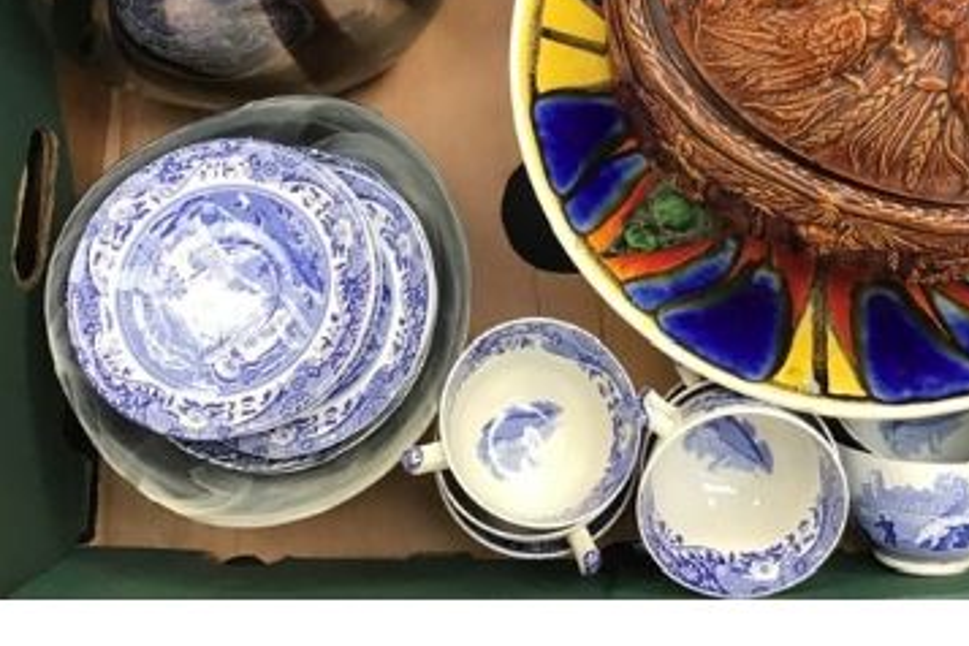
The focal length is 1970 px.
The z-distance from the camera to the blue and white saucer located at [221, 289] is 781 mm.
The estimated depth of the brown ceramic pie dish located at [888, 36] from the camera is 782 mm.
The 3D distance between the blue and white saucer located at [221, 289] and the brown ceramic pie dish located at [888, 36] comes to 283 mm.
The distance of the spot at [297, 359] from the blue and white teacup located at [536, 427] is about 188 mm.
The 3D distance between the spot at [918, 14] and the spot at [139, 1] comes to 344 mm.
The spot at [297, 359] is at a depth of 789 mm.
